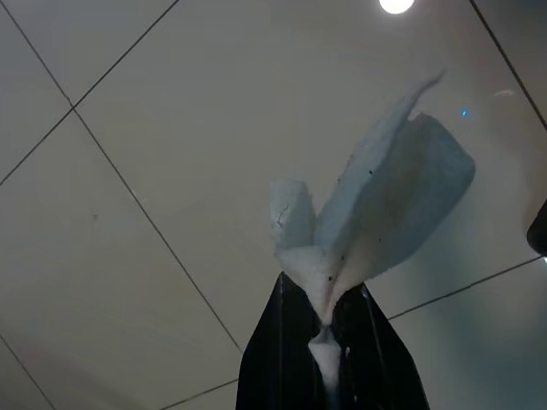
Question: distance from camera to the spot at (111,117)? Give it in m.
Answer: 0.806

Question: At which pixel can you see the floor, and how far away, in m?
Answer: (93,120), 0.816 meters

